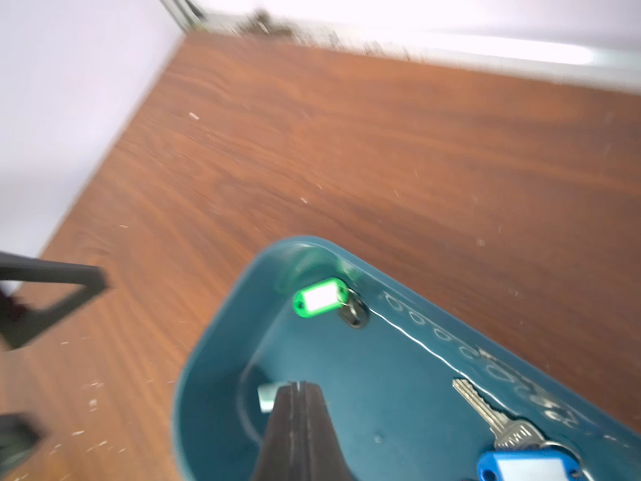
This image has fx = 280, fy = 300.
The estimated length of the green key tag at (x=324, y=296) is 1.9 in.
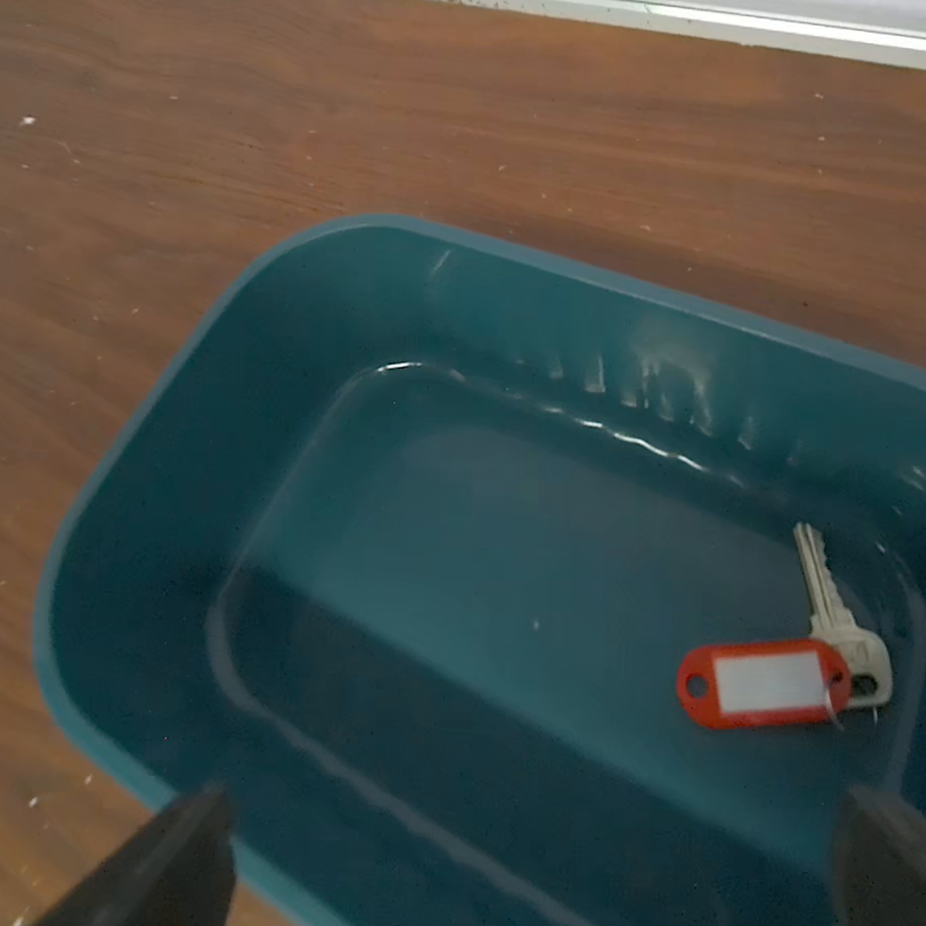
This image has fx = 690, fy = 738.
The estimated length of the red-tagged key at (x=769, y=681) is 2.0 in.
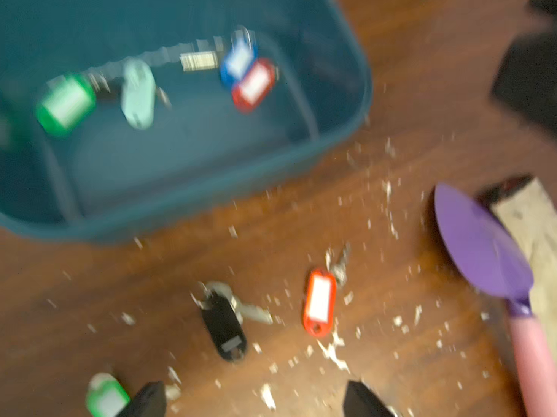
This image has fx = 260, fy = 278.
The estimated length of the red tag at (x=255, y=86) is 2.1 in.
